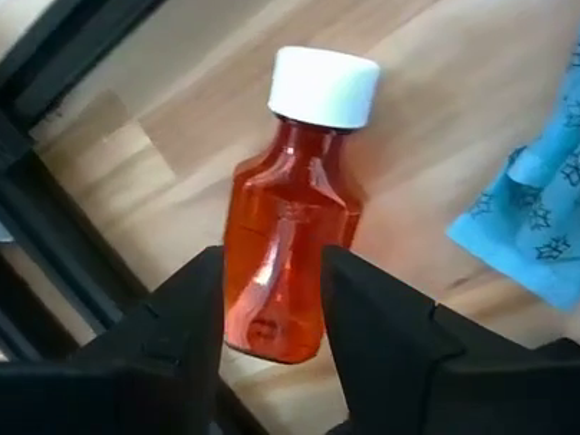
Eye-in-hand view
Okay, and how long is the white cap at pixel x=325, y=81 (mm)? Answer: 29 millimetres
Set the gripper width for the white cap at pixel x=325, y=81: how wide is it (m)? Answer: 0.02 metres
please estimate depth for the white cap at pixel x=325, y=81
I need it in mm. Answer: 128 millimetres
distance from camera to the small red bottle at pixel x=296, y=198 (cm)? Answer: 14 centimetres
